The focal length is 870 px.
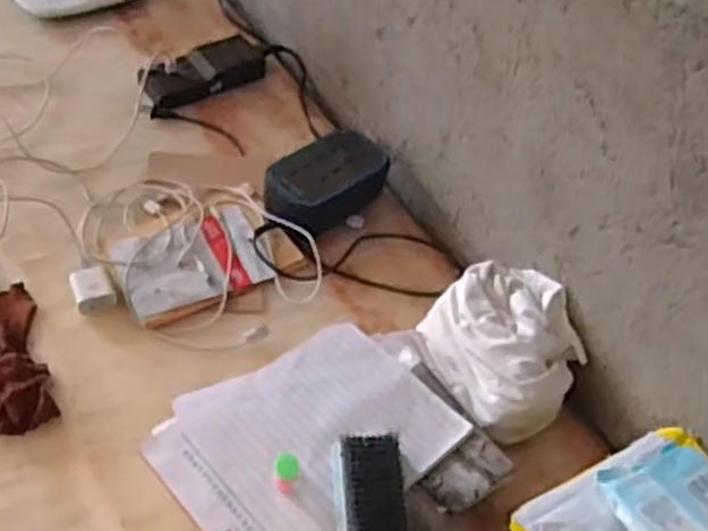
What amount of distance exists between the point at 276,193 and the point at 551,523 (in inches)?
19.24

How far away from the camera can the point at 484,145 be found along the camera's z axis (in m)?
0.95

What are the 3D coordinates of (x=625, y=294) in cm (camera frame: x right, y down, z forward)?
(25.4, 2.8, 83.3)

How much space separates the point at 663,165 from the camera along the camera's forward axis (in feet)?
2.43

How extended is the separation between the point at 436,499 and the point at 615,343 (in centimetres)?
23.7

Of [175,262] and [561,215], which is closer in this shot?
[561,215]

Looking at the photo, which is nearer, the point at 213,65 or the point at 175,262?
the point at 175,262

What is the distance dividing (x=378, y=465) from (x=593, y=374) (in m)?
0.27

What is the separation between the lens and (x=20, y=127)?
1099 millimetres

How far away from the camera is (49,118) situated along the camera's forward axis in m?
1.12

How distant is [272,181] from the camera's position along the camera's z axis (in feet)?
3.36

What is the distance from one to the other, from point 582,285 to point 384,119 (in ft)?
1.15

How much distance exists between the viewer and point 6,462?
2.688ft

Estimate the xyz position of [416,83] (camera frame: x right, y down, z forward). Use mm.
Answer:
(72, -211, 1015)

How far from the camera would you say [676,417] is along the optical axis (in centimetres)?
81.4

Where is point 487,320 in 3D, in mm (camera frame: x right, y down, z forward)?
(135, 56, 892)

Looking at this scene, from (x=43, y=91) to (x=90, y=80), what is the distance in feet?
0.21

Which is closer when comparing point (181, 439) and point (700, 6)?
point (700, 6)

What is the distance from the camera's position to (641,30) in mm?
712

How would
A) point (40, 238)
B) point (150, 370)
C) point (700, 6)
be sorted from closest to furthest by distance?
point (700, 6) < point (150, 370) < point (40, 238)

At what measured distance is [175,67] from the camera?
1.17 meters

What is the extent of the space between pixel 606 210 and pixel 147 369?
1.587ft

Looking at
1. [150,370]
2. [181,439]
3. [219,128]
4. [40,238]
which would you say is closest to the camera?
[181,439]
